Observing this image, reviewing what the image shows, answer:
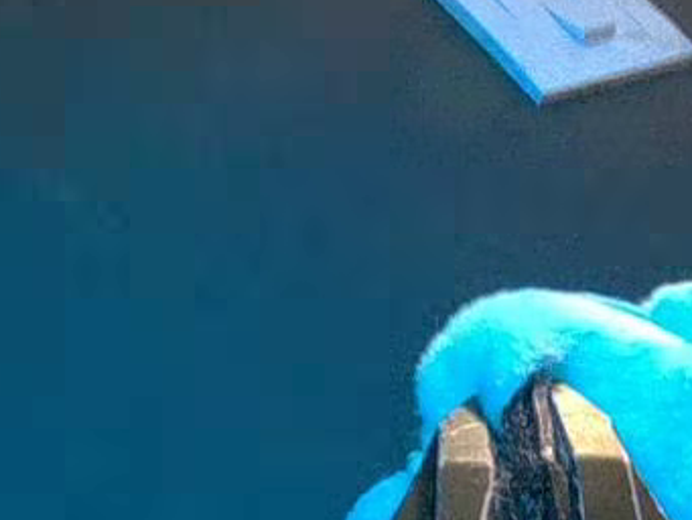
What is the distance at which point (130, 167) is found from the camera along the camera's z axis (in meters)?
0.248

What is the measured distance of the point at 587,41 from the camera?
0.342m

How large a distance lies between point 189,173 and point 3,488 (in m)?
0.106

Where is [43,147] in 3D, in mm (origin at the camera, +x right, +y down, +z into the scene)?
(-87, -33, 245)

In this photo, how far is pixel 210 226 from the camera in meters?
0.240

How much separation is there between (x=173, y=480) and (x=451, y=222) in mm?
118

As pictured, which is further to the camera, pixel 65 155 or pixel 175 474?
pixel 65 155

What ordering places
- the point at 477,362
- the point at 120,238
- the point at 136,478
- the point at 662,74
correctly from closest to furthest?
the point at 477,362 < the point at 136,478 < the point at 120,238 < the point at 662,74

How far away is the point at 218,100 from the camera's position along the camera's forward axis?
0.275m

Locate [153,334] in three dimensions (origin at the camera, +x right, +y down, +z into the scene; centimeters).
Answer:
(-4.9, 1.9, 21.3)

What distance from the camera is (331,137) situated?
27.4 cm

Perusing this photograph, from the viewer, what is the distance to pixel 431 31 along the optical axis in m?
0.330

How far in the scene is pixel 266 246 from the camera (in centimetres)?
23.9

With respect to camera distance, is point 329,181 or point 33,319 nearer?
point 33,319

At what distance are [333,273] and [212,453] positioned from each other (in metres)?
0.065

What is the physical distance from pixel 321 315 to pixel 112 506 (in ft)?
0.240

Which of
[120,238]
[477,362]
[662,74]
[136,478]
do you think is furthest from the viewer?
[662,74]

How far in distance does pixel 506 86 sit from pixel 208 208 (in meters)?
0.135

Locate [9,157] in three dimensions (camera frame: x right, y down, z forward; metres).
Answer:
(-0.095, -0.029, 0.240)

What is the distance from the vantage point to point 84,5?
29.5 cm

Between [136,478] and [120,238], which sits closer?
[136,478]

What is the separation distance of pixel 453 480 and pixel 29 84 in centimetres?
22.3

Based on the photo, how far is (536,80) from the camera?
31.5 cm
